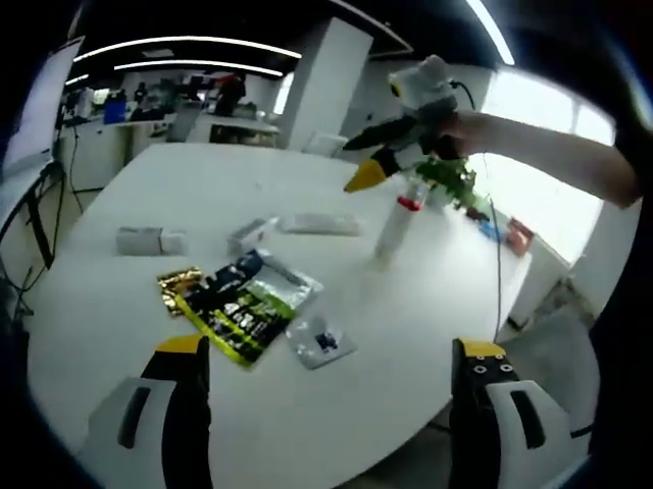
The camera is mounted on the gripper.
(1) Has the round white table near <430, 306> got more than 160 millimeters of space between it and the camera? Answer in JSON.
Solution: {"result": true}
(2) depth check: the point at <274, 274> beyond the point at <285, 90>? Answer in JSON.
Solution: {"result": false}
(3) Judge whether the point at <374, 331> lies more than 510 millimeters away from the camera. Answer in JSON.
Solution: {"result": false}
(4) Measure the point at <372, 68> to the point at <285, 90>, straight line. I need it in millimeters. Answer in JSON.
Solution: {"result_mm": 2280}
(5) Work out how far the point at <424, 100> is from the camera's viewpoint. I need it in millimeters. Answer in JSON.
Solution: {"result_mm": 192}
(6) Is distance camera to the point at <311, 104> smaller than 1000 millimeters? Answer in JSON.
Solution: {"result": false}
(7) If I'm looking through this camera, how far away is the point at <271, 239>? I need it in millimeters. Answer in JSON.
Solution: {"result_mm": 361}
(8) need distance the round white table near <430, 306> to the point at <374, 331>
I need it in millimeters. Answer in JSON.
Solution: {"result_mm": 136}
